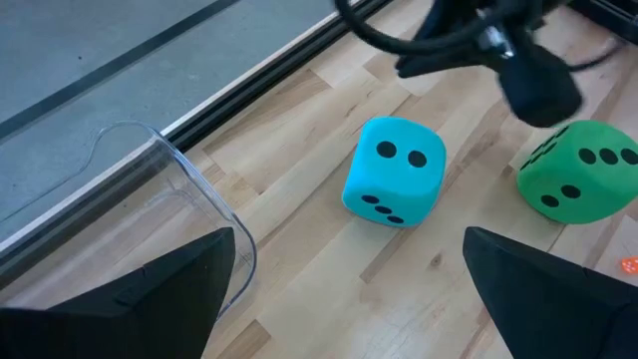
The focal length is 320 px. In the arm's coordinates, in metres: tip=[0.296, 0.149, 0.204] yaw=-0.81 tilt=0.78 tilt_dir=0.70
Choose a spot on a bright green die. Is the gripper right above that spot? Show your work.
Bright green die: at (576, 179)
Spot straight below the gripper: (320, 297)
Offset right in the picture ≈ 0.237 m
Offset up in the picture ≈ 0.099 m
Picture right, in the arm's axes = (cos(yaw), sin(yaw)) = (cos(-0.81), sin(-0.81)) = (0.689, -0.724)
Picture up, in the arm's axes = (-sin(yaw), cos(yaw)) = (0.724, 0.689)
Move = offset right × picture right + offset up × picture up = 0.237 × (0.689, -0.724) + 0.099 × (0.724, 0.689) = (0.235, -0.103) m
Target = tip + move = (0.296, 0.149) + (0.235, -0.103) = (0.531, 0.046) m
Distance to move = √(0.235² + (-0.103)²) = 0.257 m
Lined up (within 0.02 m)? 0.257 ≥ 0.02, so no
